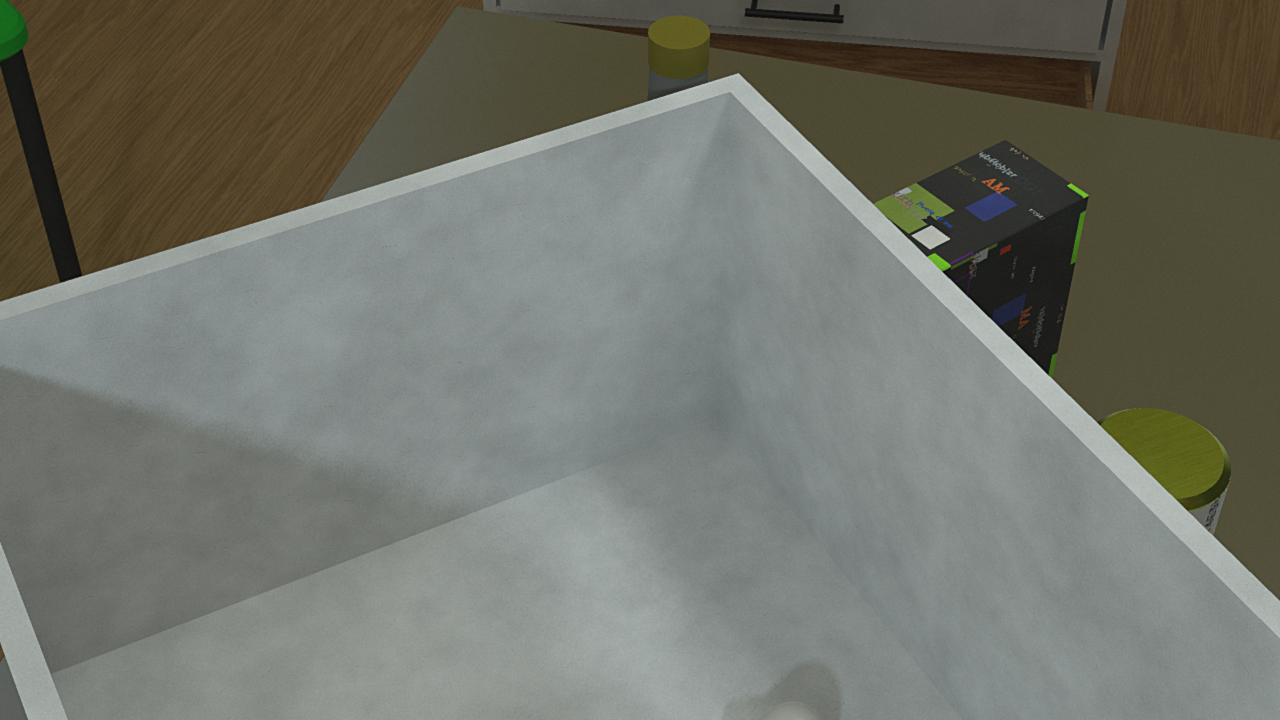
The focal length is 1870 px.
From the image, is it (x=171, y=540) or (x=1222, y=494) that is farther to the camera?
(x=171, y=540)

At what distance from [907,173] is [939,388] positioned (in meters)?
0.429

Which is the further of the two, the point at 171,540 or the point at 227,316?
the point at 171,540

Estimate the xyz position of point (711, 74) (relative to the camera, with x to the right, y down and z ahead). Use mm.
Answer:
(49, -197, 1290)

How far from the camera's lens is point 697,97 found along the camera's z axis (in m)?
0.884

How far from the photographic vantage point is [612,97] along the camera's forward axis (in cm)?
126.9

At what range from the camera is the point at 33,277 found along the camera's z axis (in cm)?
245.2

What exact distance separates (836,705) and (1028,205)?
0.861 feet

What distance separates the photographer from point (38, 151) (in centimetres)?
214.9

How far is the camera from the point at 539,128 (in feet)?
4.078

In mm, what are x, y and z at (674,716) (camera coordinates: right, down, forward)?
(16, 169, 886)

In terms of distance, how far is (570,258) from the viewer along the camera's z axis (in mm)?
904

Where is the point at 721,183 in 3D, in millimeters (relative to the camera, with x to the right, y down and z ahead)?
(40, -87, 923)

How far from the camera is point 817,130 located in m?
1.241

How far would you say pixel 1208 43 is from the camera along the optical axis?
9.379ft

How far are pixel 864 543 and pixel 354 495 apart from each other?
254 mm

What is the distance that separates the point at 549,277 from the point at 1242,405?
41.1cm

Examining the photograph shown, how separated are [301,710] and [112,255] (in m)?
1.714

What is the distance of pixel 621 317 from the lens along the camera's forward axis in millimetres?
947

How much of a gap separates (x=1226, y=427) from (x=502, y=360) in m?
0.409
